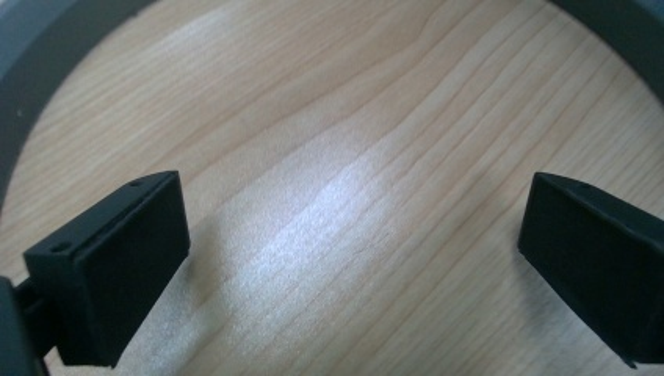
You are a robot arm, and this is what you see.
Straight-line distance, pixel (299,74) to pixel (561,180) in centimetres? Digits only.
9.2
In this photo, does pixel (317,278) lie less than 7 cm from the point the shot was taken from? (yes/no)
no
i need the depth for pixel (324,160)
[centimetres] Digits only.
11.4
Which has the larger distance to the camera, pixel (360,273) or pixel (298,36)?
pixel (298,36)
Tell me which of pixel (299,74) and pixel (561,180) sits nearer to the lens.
pixel (561,180)
